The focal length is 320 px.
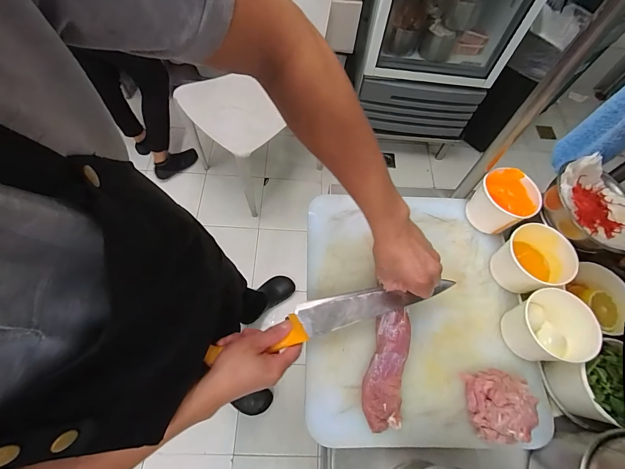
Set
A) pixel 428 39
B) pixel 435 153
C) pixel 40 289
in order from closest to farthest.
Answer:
pixel 40 289, pixel 428 39, pixel 435 153

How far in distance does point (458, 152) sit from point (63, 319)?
1971mm

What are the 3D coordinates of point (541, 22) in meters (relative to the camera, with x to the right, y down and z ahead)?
(0.937, -0.869, 1.298)

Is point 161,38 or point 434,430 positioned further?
point 434,430

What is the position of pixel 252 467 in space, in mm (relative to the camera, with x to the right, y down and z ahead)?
(-204, 790, 1077)

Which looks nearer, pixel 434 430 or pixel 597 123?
pixel 434 430

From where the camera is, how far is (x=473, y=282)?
52.9cm

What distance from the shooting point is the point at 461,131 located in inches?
61.00

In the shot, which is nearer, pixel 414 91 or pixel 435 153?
pixel 414 91

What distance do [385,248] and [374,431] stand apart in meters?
0.24

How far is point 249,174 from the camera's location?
1.60 metres

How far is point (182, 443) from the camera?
1.08 meters

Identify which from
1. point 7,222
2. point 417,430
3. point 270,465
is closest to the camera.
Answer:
point 7,222

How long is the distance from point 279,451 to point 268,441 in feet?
0.16

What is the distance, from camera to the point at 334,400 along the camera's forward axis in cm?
43.0

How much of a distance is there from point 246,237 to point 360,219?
3.170ft

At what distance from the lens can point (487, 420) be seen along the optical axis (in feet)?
1.32

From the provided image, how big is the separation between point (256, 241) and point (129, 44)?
1.27 meters

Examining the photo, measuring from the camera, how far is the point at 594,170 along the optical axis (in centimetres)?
50.6

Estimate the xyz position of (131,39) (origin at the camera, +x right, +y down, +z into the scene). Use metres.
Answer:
(-0.112, -0.120, 0.195)

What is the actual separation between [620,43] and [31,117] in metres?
2.86

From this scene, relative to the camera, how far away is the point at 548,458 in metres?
0.43

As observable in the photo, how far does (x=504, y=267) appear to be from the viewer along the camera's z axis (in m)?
0.52
